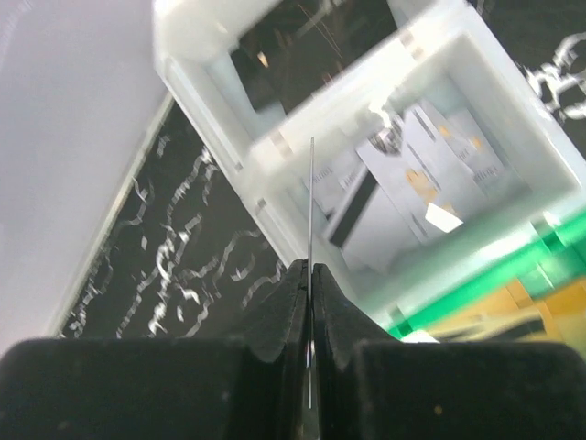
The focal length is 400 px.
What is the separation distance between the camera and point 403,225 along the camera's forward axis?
281 mm

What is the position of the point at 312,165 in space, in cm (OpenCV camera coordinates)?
(1.4, -3.8, 27.5)

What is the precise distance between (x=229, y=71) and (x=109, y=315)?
0.242m

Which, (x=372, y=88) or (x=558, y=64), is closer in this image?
(x=372, y=88)

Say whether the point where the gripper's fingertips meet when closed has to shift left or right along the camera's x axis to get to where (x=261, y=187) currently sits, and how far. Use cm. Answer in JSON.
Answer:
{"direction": "left", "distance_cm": 2.6}

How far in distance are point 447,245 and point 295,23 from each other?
0.648 feet

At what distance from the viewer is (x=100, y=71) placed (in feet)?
0.939

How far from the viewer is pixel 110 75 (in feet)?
0.968

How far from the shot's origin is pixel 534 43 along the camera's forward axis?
0.258 metres

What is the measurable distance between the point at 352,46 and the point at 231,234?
172 mm

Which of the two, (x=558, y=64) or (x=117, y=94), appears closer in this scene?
(x=558, y=64)

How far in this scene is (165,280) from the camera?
0.350 m

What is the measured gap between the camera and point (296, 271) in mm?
129

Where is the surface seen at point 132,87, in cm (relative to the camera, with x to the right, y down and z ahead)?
(-12.6, -10.4, 31.8)

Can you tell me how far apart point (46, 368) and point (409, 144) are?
0.273 metres

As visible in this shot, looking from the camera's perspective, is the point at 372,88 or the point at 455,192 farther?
the point at 455,192

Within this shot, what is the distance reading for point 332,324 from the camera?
0.087m

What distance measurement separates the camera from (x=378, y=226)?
286 mm

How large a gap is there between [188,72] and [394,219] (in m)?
0.183

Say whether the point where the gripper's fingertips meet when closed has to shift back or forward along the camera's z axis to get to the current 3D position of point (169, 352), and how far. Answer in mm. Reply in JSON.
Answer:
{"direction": "back", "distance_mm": 116}

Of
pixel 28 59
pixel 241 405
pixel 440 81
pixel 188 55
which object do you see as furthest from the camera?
pixel 188 55

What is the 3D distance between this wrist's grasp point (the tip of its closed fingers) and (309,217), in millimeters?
140

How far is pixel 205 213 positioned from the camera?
1.101 feet

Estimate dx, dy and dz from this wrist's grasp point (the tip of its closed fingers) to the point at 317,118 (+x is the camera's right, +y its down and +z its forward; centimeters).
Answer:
(0.8, -7.6, 7.5)

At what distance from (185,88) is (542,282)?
0.284 m

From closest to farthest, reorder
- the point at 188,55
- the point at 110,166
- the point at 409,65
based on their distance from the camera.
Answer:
the point at 409,65
the point at 188,55
the point at 110,166

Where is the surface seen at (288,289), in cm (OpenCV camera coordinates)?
(-0.1, 2.0, 11.2)
